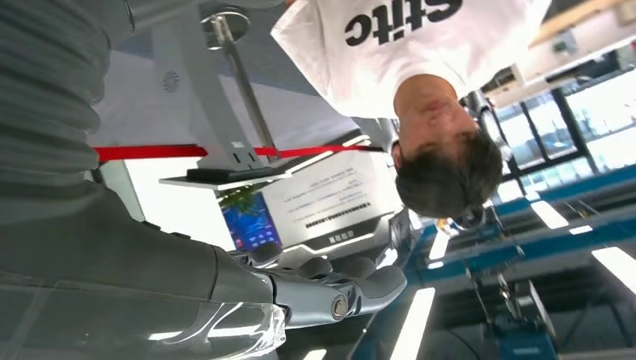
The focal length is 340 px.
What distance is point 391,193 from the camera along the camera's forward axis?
23.875 ft
